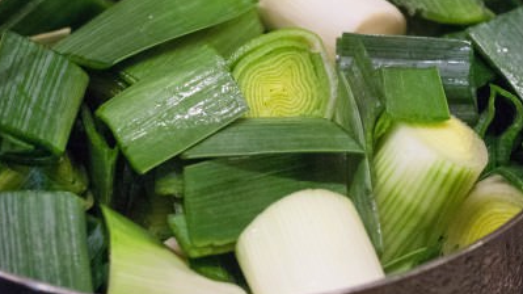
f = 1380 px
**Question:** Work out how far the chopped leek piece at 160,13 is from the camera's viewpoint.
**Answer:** 440 mm

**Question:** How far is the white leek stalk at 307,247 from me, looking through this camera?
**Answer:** 385 mm

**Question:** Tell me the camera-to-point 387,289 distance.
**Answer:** 360 mm

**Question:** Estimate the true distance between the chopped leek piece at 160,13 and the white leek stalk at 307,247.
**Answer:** 99 mm

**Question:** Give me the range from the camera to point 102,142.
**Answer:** 418 mm

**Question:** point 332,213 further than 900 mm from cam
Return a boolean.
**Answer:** false

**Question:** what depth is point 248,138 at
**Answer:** 409 mm

